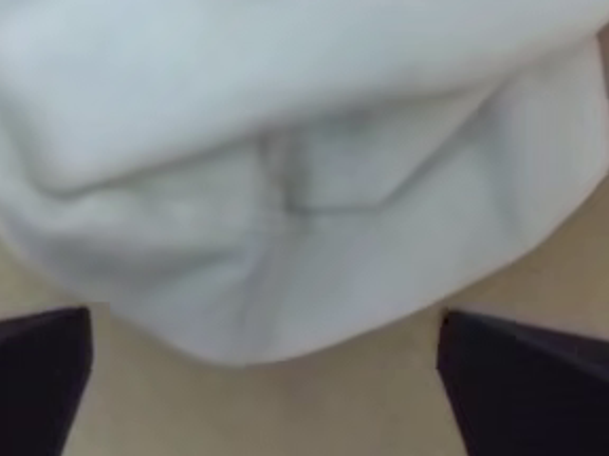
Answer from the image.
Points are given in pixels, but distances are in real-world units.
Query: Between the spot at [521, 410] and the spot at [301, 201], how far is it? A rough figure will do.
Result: About 6 cm.
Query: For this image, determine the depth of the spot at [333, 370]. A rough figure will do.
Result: About 15 cm.
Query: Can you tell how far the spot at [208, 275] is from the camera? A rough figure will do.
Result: About 13 cm.
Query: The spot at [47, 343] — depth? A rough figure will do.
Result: About 9 cm.
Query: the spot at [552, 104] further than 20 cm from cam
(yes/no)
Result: No.
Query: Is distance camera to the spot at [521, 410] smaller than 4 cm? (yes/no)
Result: No.
